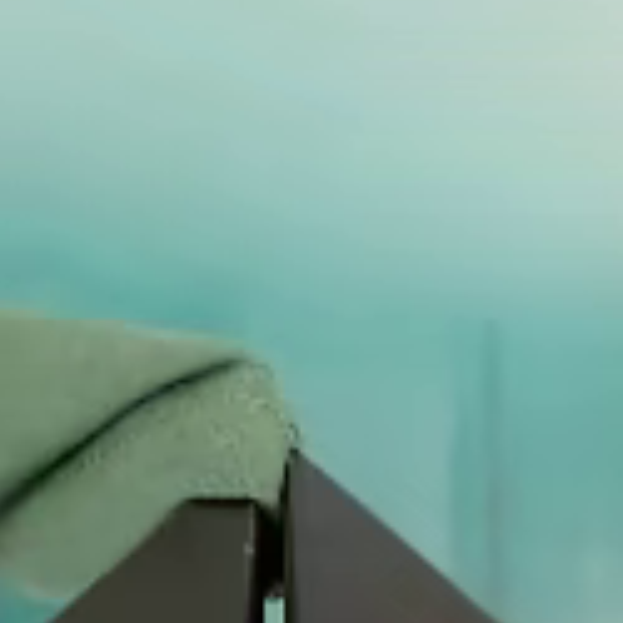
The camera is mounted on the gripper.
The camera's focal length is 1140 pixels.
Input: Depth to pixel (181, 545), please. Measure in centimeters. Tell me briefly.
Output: From the viewpoint of this photo, pixel (181, 545) is 13.0 cm away.
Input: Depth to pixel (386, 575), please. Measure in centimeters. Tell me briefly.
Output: From the viewpoint of this photo, pixel (386, 575) is 12.5 cm away.
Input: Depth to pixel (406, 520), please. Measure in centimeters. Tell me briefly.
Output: From the viewpoint of this photo, pixel (406, 520) is 40.8 cm away.
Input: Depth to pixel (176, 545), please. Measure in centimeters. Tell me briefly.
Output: From the viewpoint of this photo, pixel (176, 545) is 13.0 cm away.
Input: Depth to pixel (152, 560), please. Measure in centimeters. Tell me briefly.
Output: From the viewpoint of this photo, pixel (152, 560) is 12.5 cm away.
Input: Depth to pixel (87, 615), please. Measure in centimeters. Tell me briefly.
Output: From the viewpoint of this photo, pixel (87, 615) is 11.0 cm away.
